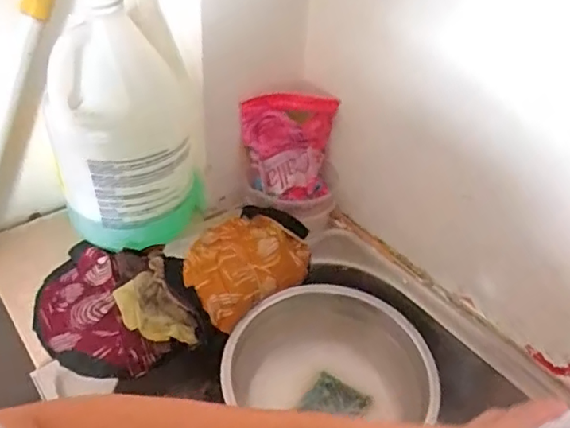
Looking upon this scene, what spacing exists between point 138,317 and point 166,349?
0.140 ft

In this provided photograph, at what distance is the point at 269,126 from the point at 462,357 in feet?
1.090

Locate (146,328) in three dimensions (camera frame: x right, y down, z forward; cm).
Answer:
(-13.8, 11.5, 54.8)

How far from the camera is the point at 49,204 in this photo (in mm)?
681

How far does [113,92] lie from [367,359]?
392mm

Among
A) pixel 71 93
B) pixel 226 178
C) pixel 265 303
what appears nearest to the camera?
pixel 71 93

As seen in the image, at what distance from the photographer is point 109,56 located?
20.06 inches

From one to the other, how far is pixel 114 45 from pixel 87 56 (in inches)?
1.04

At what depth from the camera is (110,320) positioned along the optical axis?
1.823 ft

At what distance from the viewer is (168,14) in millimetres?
540

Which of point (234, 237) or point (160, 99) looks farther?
point (234, 237)

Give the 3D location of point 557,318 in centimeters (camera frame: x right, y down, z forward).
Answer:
(25.0, 9.6, 50.2)

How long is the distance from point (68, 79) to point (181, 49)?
0.113 m

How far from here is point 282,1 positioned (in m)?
0.559

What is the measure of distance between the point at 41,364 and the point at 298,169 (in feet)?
1.144

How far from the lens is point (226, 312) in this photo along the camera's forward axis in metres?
0.568

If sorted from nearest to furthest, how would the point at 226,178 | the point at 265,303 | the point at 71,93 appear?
the point at 71,93, the point at 265,303, the point at 226,178

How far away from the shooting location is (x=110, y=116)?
1.730ft

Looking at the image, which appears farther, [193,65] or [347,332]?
[347,332]

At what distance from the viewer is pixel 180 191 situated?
23.78 inches

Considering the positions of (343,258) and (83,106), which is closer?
(83,106)

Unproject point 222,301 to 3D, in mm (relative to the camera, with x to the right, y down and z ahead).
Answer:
(-65, 90, 564)

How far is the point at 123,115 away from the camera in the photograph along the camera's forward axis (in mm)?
527
